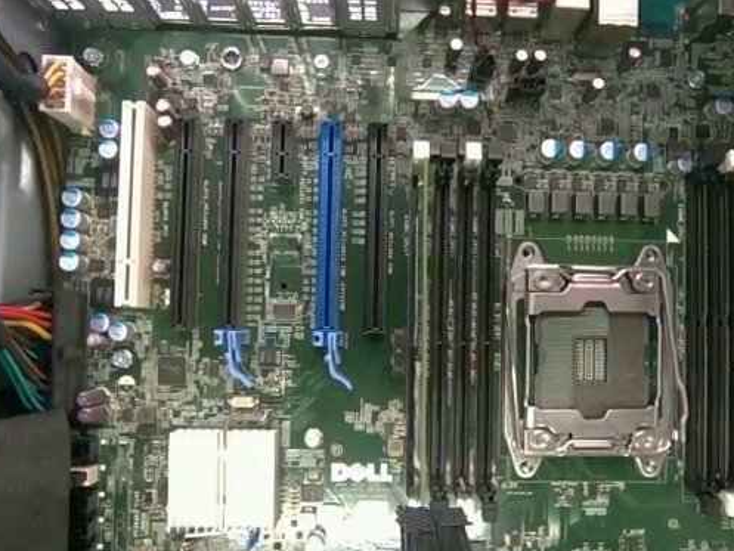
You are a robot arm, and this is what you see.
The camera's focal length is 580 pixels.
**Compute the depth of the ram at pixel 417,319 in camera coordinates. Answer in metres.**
0.256 m.

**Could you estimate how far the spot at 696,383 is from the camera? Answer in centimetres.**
24.8 cm.

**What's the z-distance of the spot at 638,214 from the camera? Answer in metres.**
0.257 m.

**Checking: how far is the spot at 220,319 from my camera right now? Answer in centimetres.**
25.3 cm.

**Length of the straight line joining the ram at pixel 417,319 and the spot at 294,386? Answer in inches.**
2.4 in.

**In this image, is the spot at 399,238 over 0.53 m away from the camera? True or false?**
False.

